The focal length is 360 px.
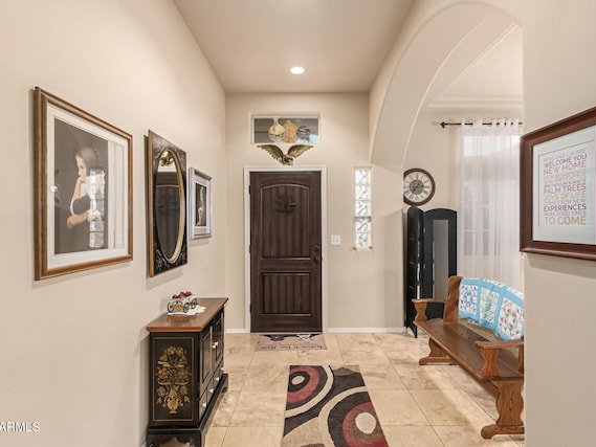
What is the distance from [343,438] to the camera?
92.8 inches

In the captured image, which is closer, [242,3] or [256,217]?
[242,3]

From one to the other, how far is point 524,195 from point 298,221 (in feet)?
11.0

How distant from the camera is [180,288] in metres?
2.78

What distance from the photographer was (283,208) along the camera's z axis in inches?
182

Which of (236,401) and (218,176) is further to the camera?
(218,176)

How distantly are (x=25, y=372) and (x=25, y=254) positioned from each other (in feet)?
1.32

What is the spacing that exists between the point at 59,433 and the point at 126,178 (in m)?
1.18

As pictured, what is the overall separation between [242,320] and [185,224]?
2.25m

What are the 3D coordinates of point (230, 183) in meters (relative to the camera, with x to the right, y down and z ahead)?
(-0.87, -0.52, 4.65)

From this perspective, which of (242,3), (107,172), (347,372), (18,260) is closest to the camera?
(18,260)

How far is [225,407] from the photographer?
2.76m

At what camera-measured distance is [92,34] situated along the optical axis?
164cm

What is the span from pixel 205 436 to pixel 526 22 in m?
2.85

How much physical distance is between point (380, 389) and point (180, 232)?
2098 mm

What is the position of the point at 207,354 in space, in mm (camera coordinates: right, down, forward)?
(-602, 876, 2399)

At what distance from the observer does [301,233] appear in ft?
15.2

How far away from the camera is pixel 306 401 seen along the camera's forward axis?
2.84 meters

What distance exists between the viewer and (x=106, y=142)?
1.73m

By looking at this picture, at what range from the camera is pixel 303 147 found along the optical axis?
12.2 ft

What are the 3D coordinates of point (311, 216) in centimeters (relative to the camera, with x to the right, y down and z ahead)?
(18, -9, 463)

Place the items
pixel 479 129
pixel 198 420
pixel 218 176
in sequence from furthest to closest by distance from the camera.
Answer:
pixel 479 129, pixel 218 176, pixel 198 420

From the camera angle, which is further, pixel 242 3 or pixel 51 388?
pixel 242 3
